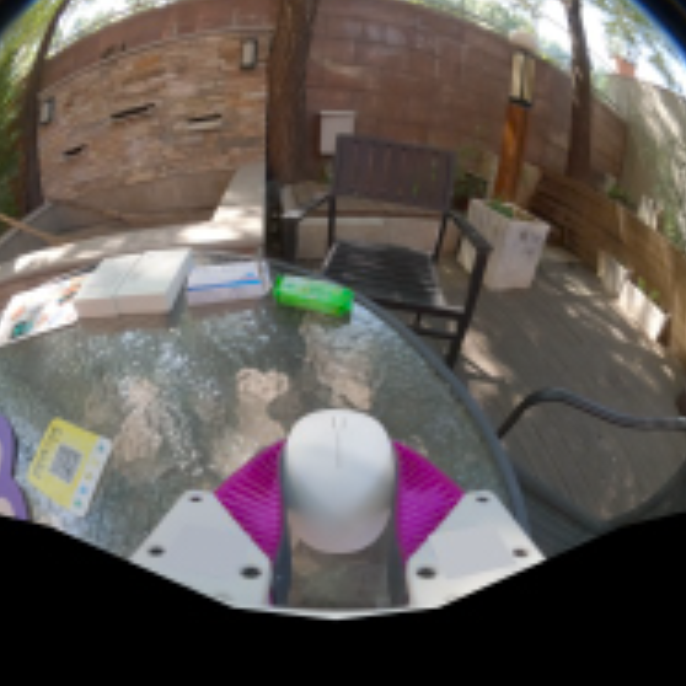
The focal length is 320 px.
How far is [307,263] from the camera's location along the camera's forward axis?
2118mm

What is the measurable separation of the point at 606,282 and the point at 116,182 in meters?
5.132

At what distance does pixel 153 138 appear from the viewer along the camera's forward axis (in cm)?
207.9

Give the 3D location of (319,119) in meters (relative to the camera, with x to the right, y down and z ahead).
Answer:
(-0.219, -2.123, 2.542)

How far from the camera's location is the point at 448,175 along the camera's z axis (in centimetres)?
109.5

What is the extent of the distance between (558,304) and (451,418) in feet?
7.723

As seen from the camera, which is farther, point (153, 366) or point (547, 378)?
point (547, 378)

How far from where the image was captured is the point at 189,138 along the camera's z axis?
2.198 m

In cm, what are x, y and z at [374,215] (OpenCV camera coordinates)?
(21.9, -87.2, 209.5)

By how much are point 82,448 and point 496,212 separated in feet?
7.244

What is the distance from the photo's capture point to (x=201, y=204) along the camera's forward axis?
2.622 m

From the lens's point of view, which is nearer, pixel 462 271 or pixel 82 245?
pixel 82 245

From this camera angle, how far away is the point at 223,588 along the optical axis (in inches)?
2.52

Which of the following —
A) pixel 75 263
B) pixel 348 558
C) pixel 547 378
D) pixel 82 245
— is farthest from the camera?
pixel 547 378

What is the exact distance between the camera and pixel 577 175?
8.721 feet

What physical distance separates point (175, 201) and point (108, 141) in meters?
1.014

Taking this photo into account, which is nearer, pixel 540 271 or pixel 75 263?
pixel 75 263

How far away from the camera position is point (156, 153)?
2188mm

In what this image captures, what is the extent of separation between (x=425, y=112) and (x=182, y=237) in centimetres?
291.1

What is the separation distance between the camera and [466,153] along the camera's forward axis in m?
2.995

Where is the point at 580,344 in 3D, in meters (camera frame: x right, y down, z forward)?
(1.535, 0.034, 1.658)

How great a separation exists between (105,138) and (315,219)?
7.626 ft

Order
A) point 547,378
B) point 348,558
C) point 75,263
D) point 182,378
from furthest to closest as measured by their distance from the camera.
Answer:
point 547,378, point 75,263, point 182,378, point 348,558
